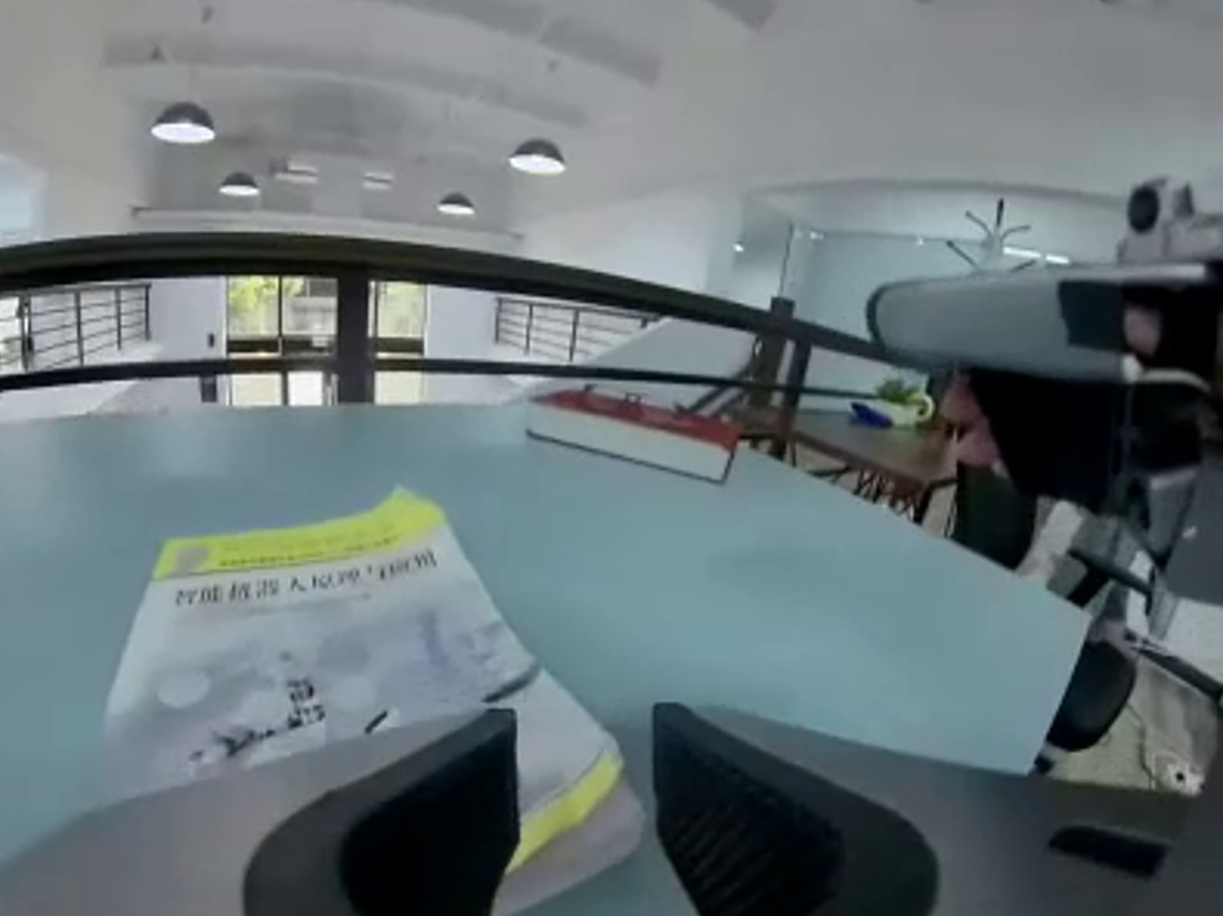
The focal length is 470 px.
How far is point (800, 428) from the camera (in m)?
1.210
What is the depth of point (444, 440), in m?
0.579
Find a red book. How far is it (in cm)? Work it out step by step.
Pixel: (654, 434)
Edge pixels: (531, 405), (733, 454)
Size in pixels = sqrt((733 - 531)**2 + (454 - 405)**2) = 208 px
Physical size ~ 27.3 cm
Depth = focal length * physical size / size in pixels = 470 * 27.3 / 208 = 61.7 cm
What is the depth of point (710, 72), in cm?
345.8
